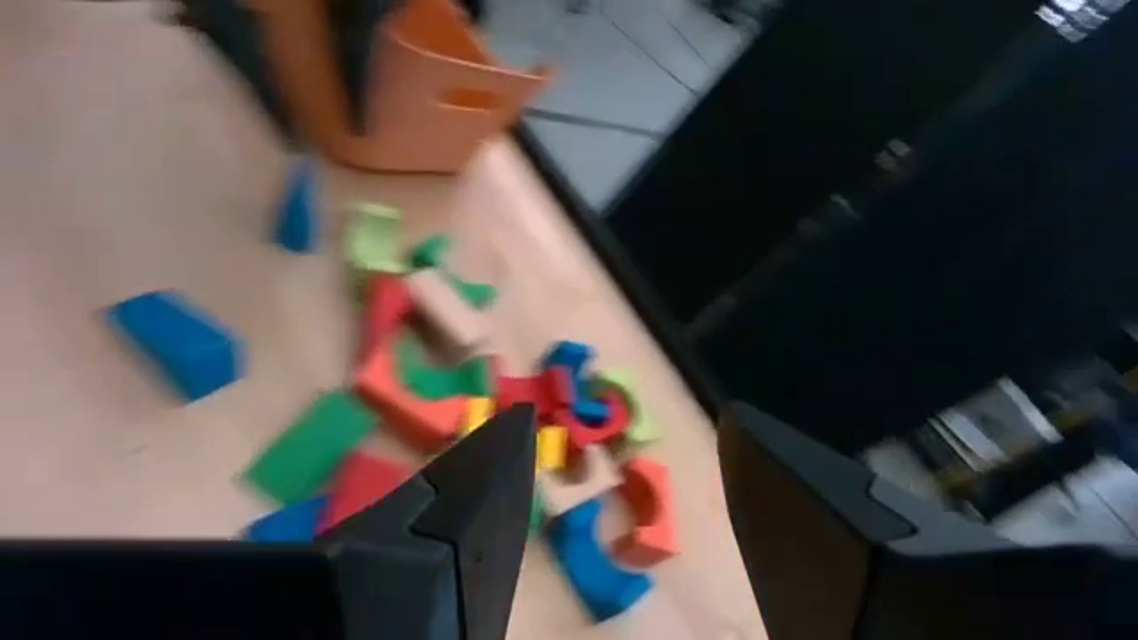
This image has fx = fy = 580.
From the camera's view, which side of the red block at (368, 477) should you push, left or right, to slide it away from the blue block at (187, 344)? Answer: left
Sweeping a ruler's edge bottom-to-top across the picture, which object does it meet first, the blue block at (187, 344) or the red block at (368, 477)? Answer: the red block
If this photo were rotated 90 degrees counterclockwise, would the blue block at (187, 344) end up below or above the red block at (368, 477)? Answer: below
